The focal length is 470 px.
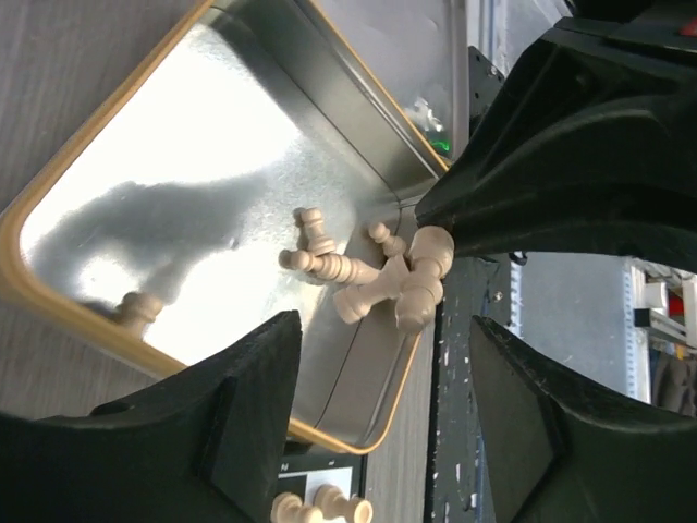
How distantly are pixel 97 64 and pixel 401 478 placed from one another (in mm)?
302

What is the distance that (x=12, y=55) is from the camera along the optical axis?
200mm

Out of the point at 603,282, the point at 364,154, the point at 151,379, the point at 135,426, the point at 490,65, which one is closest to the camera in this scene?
the point at 135,426

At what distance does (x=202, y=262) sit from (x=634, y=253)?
19.2 centimetres

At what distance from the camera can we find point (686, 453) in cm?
4.1

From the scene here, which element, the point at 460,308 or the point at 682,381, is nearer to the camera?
the point at 460,308

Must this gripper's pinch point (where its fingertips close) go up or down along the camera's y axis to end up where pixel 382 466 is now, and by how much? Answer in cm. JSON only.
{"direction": "down", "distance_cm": 12.0}

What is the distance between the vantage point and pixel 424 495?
342mm

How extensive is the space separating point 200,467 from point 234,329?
180mm

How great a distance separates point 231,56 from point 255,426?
8.88 inches

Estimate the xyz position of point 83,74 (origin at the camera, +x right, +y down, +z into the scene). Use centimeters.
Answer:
(-11.6, -8.2, 21.7)

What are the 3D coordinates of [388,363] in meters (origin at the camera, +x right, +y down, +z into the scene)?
(0.023, 0.058, 0.267)

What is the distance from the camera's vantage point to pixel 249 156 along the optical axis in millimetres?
267

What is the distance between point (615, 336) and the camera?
647 millimetres

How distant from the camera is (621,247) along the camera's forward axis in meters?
0.13

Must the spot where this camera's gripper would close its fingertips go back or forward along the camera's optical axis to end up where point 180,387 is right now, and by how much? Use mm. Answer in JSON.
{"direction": "back", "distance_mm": 61}

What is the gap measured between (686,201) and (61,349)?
0.737ft

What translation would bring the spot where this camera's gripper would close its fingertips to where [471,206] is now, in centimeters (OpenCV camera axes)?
(3.2, -3.8, 1.0)

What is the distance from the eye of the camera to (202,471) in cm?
7.4

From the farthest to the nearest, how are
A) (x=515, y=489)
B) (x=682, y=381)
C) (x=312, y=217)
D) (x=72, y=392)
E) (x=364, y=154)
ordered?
(x=682, y=381), (x=364, y=154), (x=312, y=217), (x=72, y=392), (x=515, y=489)

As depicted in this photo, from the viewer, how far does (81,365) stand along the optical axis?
0.670ft

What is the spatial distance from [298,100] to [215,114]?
6.0 cm

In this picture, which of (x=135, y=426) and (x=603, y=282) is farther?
(x=603, y=282)

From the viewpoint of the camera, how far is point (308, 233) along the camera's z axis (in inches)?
11.00

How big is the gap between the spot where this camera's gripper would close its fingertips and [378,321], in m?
0.15

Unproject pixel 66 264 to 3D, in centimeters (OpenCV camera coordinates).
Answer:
(-11.4, 0.1, 20.2)

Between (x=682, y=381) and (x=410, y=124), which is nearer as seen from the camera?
(x=410, y=124)
